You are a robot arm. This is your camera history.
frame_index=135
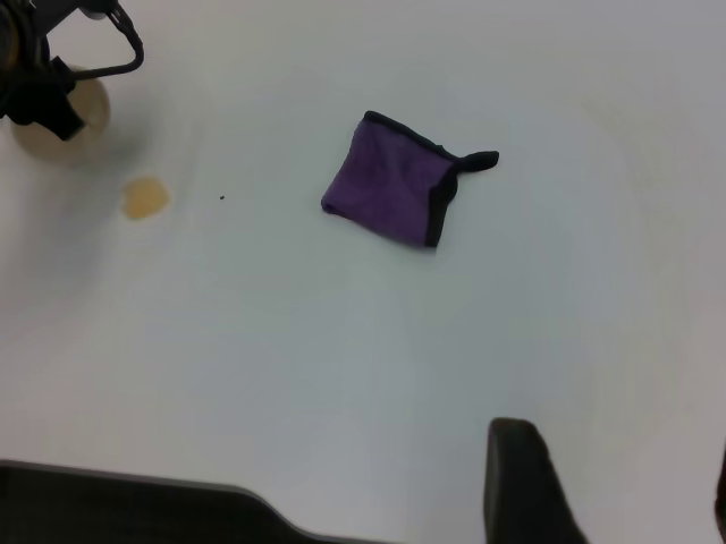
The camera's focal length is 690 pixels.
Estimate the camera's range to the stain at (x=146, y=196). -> 59.7 centimeters.
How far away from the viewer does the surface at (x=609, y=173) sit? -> 61.7 centimeters.
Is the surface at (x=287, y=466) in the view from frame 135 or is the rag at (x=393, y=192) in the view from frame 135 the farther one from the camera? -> The rag at (x=393, y=192) in the view from frame 135.
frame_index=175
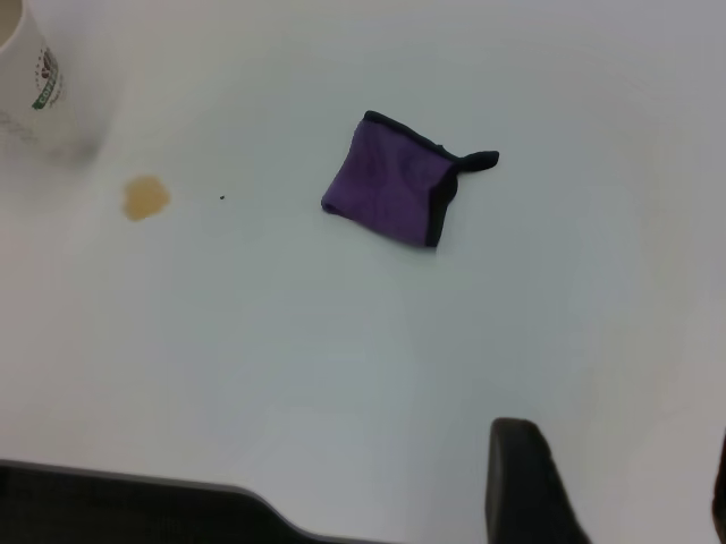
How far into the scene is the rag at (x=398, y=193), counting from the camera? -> 59.2 centimeters.
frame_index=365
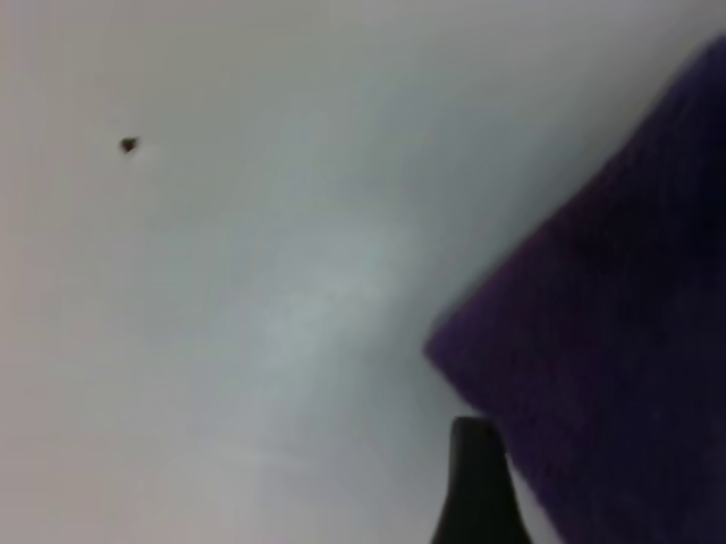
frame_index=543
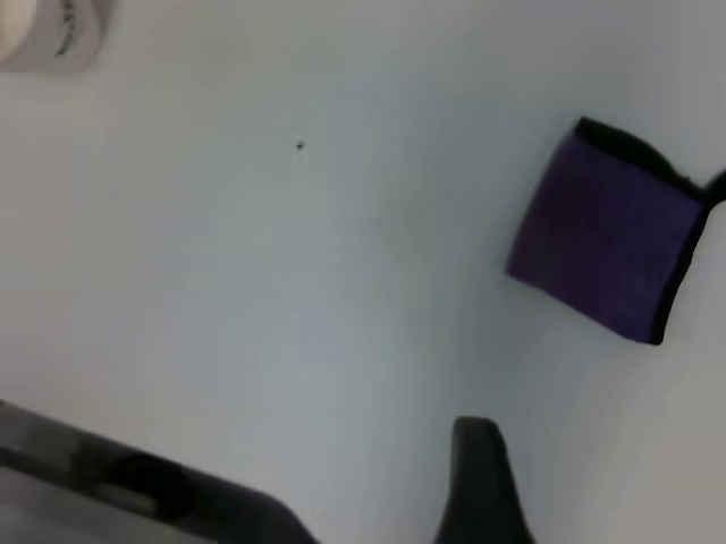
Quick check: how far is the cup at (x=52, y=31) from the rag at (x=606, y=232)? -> 35.2 centimeters.
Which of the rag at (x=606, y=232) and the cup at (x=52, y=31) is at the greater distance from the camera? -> The rag.
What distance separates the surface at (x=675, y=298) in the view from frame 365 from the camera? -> 17.7 centimeters.
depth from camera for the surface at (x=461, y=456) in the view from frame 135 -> 48.7 centimeters.
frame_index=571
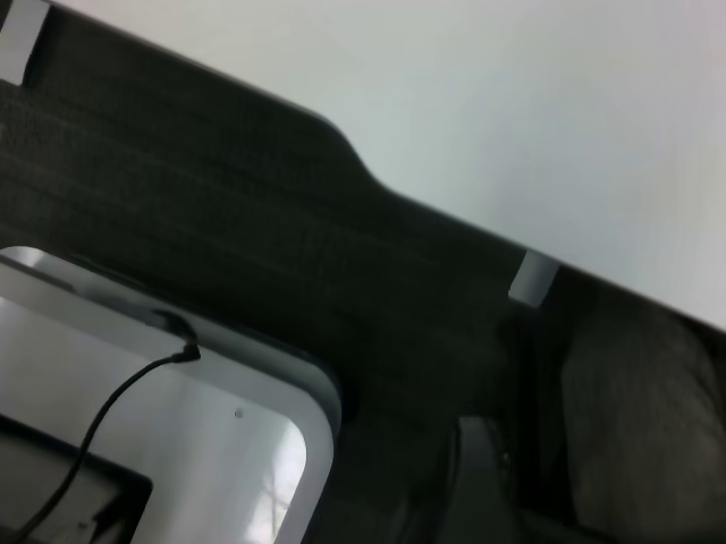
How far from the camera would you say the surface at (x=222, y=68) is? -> 42.4 centimeters.
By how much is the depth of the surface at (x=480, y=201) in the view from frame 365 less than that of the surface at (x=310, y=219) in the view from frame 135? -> 40.7 centimeters.
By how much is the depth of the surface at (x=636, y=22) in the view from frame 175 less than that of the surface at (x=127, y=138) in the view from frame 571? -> 51.8 centimeters.
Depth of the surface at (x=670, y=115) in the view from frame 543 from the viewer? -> 44.9 centimeters.
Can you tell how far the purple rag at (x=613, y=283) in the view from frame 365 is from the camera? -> 17.7 centimeters.
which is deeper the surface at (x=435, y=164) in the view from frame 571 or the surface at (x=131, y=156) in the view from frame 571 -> The surface at (x=131, y=156) in the view from frame 571.
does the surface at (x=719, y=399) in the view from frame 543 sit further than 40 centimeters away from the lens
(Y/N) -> Y.
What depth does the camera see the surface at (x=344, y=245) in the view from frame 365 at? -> 18.3 centimeters.
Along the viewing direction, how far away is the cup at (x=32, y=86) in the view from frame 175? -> 52.2 centimeters.
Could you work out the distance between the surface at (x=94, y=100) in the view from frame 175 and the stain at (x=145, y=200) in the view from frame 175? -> 13.2 centimeters.
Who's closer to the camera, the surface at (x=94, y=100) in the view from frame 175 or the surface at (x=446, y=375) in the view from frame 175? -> The surface at (x=446, y=375) in the view from frame 175.
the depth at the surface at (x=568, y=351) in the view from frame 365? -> 18.0 centimeters.
